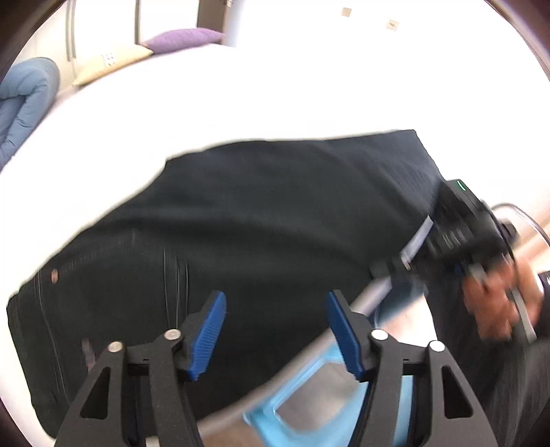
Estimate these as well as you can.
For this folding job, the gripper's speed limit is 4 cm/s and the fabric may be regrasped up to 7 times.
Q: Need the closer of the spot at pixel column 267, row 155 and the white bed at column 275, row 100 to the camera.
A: Should be the spot at pixel column 267, row 155.
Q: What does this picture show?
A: A dark garment is spread over a white surface, seen from behind a gripper with blue-tipped fingers, with a person's hand at the right.
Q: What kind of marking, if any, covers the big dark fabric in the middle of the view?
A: No pattern; plain dark
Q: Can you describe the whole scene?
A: A large dark garment lies across a white, bed-like surface, with blue, yellow and purple soft items near the top left. A gripper with two blue-tipped fingers reaches in from the bottom. At the right, a hand holds a dark device, and something light blue is visible below it.
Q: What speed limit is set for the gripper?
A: The gripper's speed limit is 4 cm/s.
